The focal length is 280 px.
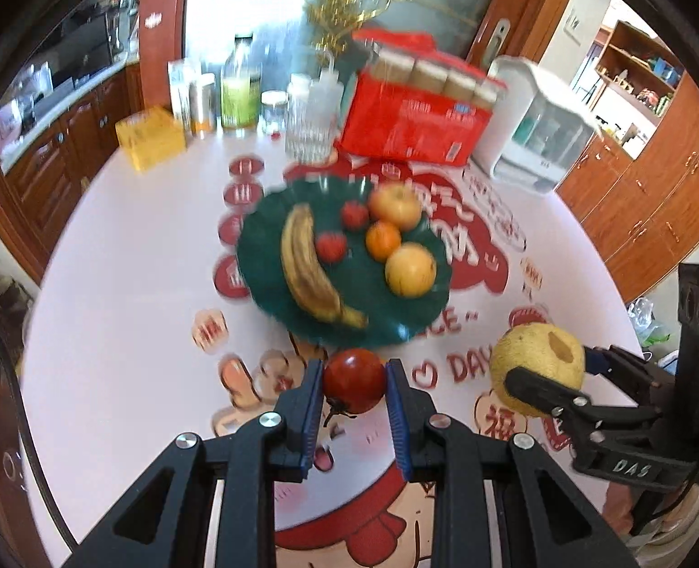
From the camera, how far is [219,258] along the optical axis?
0.936 ft

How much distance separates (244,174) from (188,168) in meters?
0.101

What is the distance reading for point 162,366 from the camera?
0.685ft

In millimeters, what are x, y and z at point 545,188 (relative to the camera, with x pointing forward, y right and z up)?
(568, 508, 257)

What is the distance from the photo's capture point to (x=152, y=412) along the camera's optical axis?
7.20 inches

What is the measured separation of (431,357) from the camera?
276 millimetres

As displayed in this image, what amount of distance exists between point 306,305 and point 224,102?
400 millimetres

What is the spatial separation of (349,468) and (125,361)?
0.233 m

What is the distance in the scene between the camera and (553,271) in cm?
42.3

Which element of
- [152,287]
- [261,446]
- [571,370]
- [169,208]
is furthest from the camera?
[169,208]

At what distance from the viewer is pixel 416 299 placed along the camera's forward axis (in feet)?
0.965

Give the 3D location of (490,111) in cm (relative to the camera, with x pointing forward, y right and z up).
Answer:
(40.6, 26.4, 33.1)

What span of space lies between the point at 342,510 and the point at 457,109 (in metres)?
0.569

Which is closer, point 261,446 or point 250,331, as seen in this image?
point 261,446

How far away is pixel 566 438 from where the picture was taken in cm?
24.6

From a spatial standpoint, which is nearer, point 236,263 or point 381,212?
point 236,263

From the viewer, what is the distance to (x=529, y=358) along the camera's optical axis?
13.4cm

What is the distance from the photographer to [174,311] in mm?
240

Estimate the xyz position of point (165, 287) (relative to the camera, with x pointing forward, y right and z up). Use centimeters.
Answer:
(25.2, -19.6, -0.1)

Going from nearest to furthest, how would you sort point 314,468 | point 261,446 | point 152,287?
point 261,446 < point 314,468 < point 152,287

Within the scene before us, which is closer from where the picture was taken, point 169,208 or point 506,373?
point 506,373

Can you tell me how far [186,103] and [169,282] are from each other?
371mm

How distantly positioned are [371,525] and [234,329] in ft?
0.724
